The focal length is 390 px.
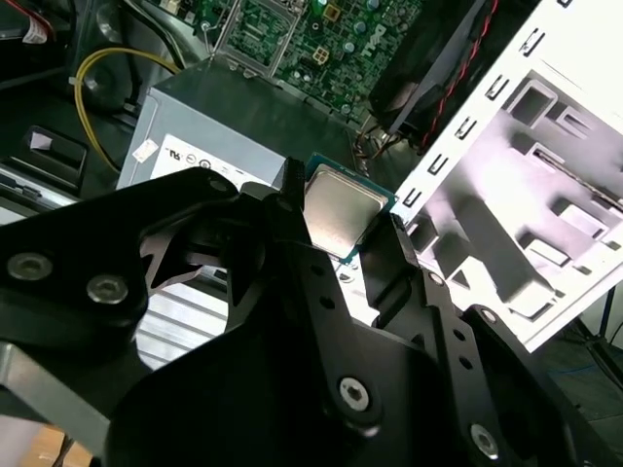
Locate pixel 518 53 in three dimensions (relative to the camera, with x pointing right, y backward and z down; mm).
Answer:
(93, -170, -80)

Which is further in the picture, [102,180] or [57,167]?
[102,180]

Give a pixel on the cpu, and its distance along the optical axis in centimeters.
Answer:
[337, 211], 15.1 centimeters

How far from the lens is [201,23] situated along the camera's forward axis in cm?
30.5

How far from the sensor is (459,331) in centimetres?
9.5

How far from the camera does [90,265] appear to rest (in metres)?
0.068

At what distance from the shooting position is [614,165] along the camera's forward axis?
368 millimetres

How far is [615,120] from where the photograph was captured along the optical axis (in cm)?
34.8

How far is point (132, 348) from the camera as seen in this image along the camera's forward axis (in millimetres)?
67

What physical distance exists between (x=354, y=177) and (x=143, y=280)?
0.092 m

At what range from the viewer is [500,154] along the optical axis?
366mm

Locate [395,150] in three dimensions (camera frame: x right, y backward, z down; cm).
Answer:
(6.2, -27.9, -5.9)

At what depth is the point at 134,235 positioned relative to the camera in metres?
0.079

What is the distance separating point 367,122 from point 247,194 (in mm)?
221

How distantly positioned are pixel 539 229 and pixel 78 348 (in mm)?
446

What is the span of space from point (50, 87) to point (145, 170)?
0.198m

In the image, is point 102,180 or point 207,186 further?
point 102,180
